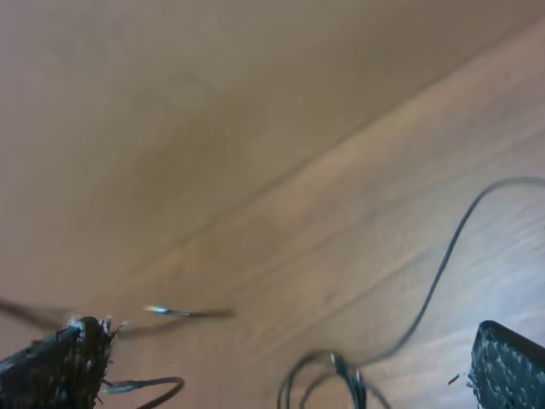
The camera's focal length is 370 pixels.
The coil at (337,370) sits 562 mm from the camera.
The spot at pixel (200,85) has a depth from the camera of 524 mm.
Relative to the camera, the spot at pixel (450,261) sits at a depth of 508 mm.
The actual distance between the coil at (337,370) and the spot at pixel (110,326) is close to 635 mm.
Between the spot at pixel (48,182) and the spot at pixel (444,191), the one lying at greater depth is the spot at pixel (48,182).
Looking through the camera, the spot at pixel (231,305) is about 728 mm away.
The spot at pixel (110,326) appears at a camera distance of 944 mm.
